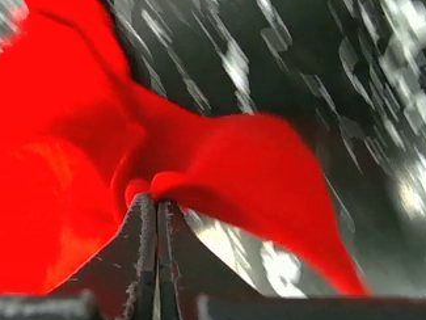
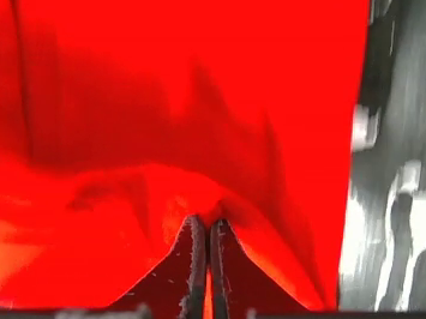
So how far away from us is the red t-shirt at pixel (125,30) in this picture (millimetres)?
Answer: In camera coordinates, the red t-shirt at pixel (125,30) has a depth of 190 mm.
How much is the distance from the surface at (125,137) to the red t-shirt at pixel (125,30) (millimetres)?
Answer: The straight-line distance between the surface at (125,137) and the red t-shirt at pixel (125,30) is 44 mm.
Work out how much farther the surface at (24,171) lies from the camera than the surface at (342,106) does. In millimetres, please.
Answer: The surface at (24,171) is farther from the camera than the surface at (342,106) by 27 mm.
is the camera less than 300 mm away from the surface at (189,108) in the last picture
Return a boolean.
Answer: True
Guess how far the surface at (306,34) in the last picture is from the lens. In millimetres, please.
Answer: In camera coordinates, the surface at (306,34) in the last picture has a depth of 175 mm.
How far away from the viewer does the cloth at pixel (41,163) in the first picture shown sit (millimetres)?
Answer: The picture puts the cloth at pixel (41,163) in the first picture shown at a depth of 406 mm.
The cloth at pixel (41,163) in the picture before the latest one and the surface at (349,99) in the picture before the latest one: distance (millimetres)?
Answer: The real-world distance between the cloth at pixel (41,163) in the picture before the latest one and the surface at (349,99) in the picture before the latest one is approximately 243 mm.
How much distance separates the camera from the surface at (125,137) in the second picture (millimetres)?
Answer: The surface at (125,137) in the second picture appears at a camera distance of 200 mm.
